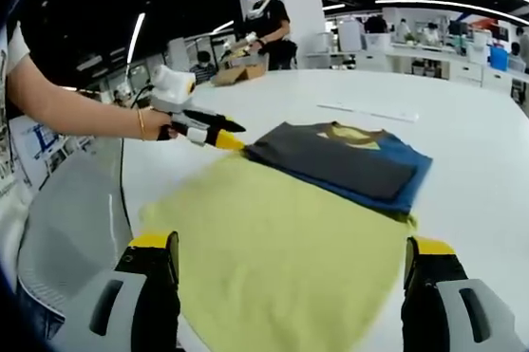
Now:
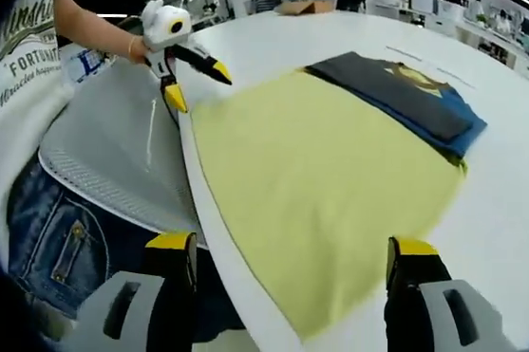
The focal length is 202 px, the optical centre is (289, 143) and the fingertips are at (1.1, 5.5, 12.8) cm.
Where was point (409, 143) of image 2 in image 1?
[351, 215]
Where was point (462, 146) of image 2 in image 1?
[407, 199]
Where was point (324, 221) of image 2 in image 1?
[278, 315]
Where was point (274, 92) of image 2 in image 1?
[212, 185]
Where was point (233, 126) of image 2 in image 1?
[177, 228]
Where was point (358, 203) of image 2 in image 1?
[307, 293]
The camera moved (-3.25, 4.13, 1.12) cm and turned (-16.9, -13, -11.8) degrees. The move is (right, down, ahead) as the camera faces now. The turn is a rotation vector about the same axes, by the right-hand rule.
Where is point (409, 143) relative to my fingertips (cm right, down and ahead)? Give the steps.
Same point in image 1: (351, 215)
Lens distortion: too large to triangulate
Depth ≈ 21.9 cm
Right of the camera ≈ 15.0 cm
Down from the camera ≈ 0.0 cm
Offset = (right, down, depth) - fingertips = (15.0, 0.0, 21.9) - (1.1, 5.5, 12.8) = (13.9, -5.5, 9.1) cm
Is that point where the fingertips would close? no
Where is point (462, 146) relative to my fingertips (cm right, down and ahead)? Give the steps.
Same point in image 1: (407, 199)
Lens distortion: too large to triangulate
Depth ≈ 18.9 cm
Right of the camera ≈ 22.2 cm
Down from the camera ≈ 0.4 cm
Offset = (right, down, depth) - fingertips = (22.2, 0.4, 18.9) - (1.1, 5.5, 12.8) = (21.1, -5.1, 6.1) cm
Is that point where the fingertips would close? no
